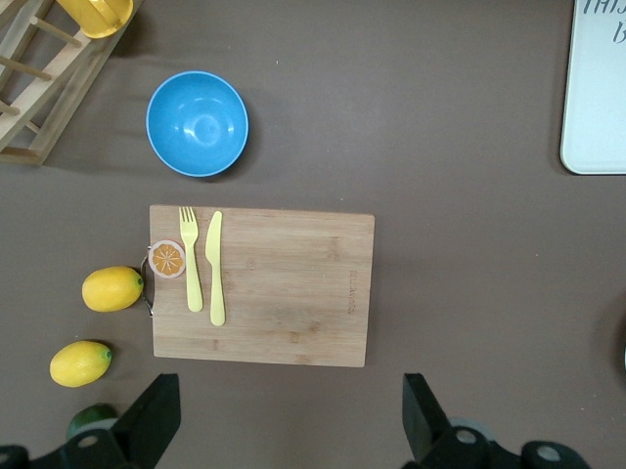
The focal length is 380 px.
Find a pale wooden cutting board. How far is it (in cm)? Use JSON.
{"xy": [261, 285], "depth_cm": 56.8}
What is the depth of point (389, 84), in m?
0.53
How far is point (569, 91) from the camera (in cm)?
53.2
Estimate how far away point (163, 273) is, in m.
0.56
